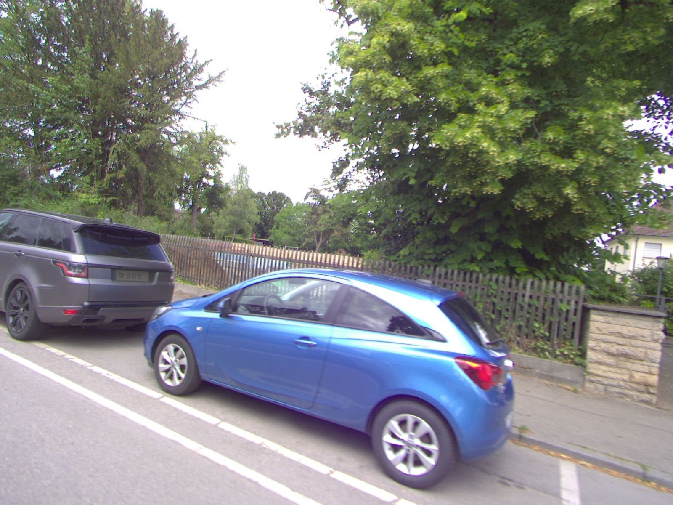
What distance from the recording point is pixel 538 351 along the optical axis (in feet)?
21.9

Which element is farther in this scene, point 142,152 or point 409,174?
point 142,152

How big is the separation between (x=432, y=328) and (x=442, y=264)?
4674 millimetres

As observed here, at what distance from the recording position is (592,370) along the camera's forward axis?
20.1 feet

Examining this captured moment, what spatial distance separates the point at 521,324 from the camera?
6838mm

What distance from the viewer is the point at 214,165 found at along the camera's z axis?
2231 inches

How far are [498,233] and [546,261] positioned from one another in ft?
3.29

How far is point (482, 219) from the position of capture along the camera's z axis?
7.75m

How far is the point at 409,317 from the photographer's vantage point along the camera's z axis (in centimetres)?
330

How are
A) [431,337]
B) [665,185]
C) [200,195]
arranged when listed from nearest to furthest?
[431,337], [665,185], [200,195]

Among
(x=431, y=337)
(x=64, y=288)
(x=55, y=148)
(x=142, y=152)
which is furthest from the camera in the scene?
(x=142, y=152)

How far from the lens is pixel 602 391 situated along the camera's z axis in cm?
604

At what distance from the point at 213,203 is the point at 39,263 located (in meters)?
56.1

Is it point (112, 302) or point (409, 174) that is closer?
point (112, 302)

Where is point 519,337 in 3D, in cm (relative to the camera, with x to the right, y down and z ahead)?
(297, 134, 688)

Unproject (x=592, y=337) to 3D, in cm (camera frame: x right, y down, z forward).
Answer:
(369, 119, 617)

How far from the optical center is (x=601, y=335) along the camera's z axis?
6116 millimetres

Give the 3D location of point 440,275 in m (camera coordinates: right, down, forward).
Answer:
(1.88, 0.41, 7.60)

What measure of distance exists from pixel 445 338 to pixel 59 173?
19836mm

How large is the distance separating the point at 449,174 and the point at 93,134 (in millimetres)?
19607

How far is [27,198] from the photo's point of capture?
16147 millimetres

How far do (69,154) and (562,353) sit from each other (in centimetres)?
1800
